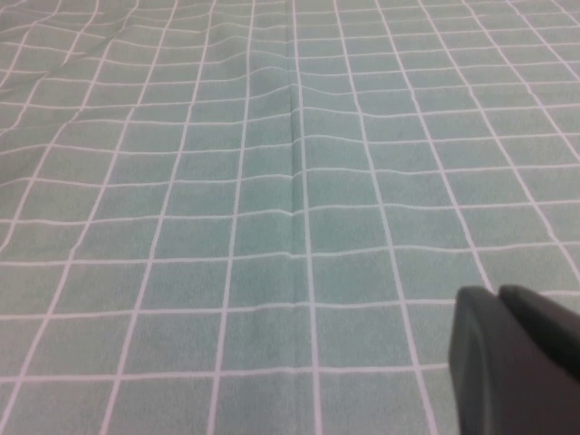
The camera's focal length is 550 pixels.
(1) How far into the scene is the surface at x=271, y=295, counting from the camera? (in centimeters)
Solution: Its depth is about 29.4 cm.
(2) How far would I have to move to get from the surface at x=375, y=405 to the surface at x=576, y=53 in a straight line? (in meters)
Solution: Somewhere around 0.399 m.
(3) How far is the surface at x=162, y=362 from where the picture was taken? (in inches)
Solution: Somewhere near 10.5 in.
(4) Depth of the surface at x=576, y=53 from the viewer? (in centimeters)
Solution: Estimated at 48.3 cm.
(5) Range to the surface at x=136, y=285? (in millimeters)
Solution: 308 mm.
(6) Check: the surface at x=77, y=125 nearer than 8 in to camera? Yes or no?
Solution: no
